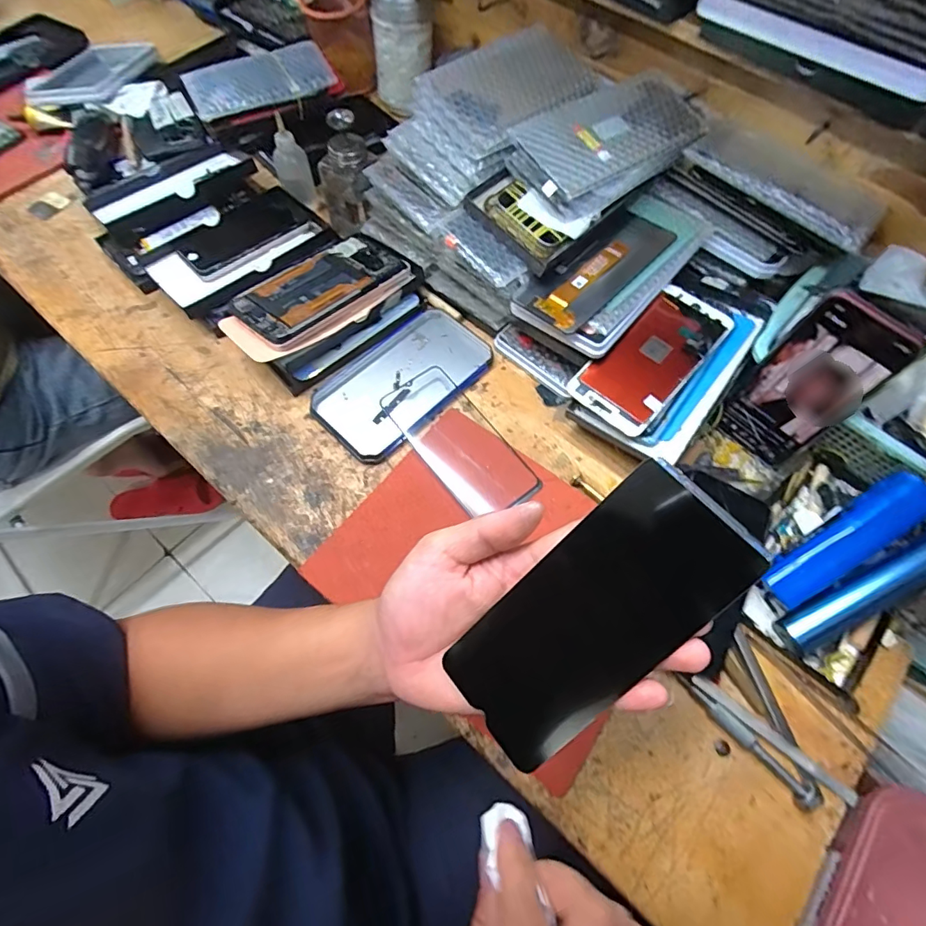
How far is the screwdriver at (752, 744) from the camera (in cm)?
36.0
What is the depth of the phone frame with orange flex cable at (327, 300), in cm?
49.0
